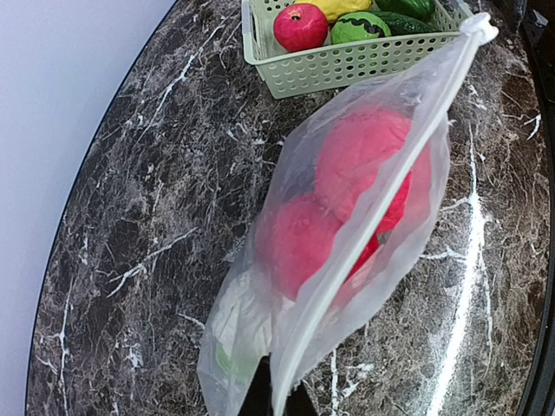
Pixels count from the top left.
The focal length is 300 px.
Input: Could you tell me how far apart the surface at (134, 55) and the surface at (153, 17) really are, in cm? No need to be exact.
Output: 11
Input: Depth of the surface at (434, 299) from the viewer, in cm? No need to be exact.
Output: 26
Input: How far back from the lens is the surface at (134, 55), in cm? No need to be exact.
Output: 53
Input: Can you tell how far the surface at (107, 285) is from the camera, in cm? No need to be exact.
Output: 37
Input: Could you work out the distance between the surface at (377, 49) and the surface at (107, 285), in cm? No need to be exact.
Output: 46
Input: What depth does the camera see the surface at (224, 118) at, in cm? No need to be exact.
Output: 40
